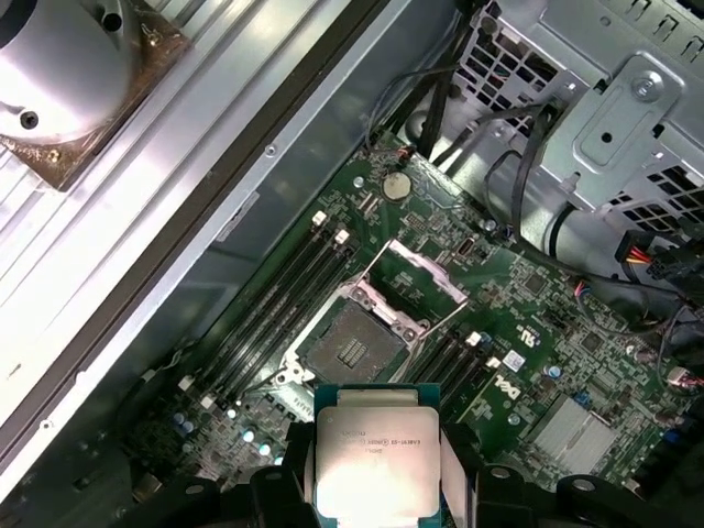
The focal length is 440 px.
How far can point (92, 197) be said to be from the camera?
346 millimetres

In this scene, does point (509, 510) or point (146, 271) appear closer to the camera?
point (509, 510)

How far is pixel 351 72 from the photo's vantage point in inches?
6.79

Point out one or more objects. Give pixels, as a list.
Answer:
- cpu cover [424,267]

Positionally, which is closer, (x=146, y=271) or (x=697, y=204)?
(x=146, y=271)

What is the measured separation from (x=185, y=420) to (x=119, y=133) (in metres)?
0.231

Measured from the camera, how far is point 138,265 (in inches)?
6.64

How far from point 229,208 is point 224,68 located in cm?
23.0

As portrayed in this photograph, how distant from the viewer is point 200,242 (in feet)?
0.558

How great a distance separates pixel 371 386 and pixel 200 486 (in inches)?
2.75

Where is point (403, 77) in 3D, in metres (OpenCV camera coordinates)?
(0.034, -0.127, 0.285)

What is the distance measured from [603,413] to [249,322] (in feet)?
0.867

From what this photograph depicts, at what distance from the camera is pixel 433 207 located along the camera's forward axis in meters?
0.319

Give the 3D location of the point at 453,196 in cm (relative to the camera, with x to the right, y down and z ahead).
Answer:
(7.5, -5.4, 31.9)

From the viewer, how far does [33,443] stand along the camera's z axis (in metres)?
0.167

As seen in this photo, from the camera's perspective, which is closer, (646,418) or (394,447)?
(394,447)

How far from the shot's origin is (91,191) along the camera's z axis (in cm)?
34.6

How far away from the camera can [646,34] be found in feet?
0.782
